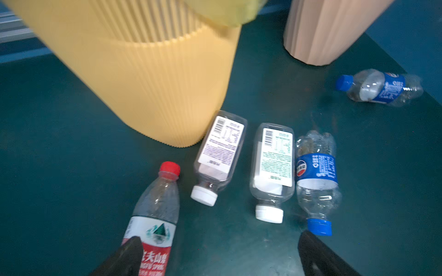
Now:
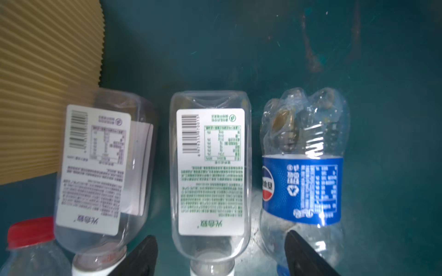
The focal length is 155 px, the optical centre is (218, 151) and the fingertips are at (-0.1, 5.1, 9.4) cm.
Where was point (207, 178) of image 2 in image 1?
[274, 158]
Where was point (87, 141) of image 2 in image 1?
[221, 131]
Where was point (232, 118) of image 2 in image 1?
[287, 135]
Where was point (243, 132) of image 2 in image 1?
[292, 142]
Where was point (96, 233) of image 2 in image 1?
[218, 170]
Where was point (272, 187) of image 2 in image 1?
[305, 166]
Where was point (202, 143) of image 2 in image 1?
[273, 143]
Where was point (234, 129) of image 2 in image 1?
[288, 140]
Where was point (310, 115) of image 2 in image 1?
[321, 140]
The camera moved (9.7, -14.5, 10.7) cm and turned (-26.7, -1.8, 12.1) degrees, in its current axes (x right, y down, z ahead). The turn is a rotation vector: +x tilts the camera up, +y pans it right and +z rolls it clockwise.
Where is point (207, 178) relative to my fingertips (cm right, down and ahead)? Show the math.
Match in image 1: (274, 158)
Lens distortion: small
Corrected for the turn = (274, 158) rotated by (26.7, 1.8, -12.1) degrees = (278, 67)
Parallax in y = 67 - 178 = -111 px
Pixels from centre = 67 - 151 = -84 px
Depth = (focal length * move down - pixels from centre * move ahead) / parallax = (155 * (-14.5) - (-84) * 10.7) / (-111) = (-2247.5 - (-898.8)) / (-111) = -1348.7 / (-111) = 12.2 cm
Right of the camera = (x - centre x) * depth / focal length = (207 - 218) * 12.2 / 155 = -0.9 cm
Down from the camera = (y - centre y) * depth / focal length = (178 - 151) * 12.2 / 155 = 2.1 cm
From the fingertips = (right, down, depth) - fingertips = (-0.9, 2.1, 12.2) - (-0.1, 5.1, 9.4) = (-0.8, -3.0, 2.8) cm
Between the fingers? no
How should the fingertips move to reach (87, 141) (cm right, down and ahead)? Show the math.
Match in image 1: (221, 131)
Lens distortion: small
Corrected for the turn = (221, 131) rotated by (26.7, 1.8, -12.1) degrees = (213, 46)
Parallax in x = 213 - 87 = 126 px
Pixels from centre = 213 - 218 = -5 px
Depth = (focal length * move right - pixels from centre * move ahead) / parallax = (155 * 9.7 - (-5) * 10.7) / 126 = (1503.5 - (-53.5)) / 126 = 1557 / 126 = 12.4 cm
Right of the camera = (x - centre x) * depth / focal length = (87 - 218) * 12.4 / 155 = -10.5 cm
Down from the camera = (y - centre y) * depth / focal length = (141 - 151) * 12.4 / 155 = -0.8 cm
From the fingertips = (right, down, depth) - fingertips = (-10.5, -0.8, 12.4) - (-0.1, 5.1, 9.4) = (-10.4, -5.9, 3.0) cm
Between the fingers? no
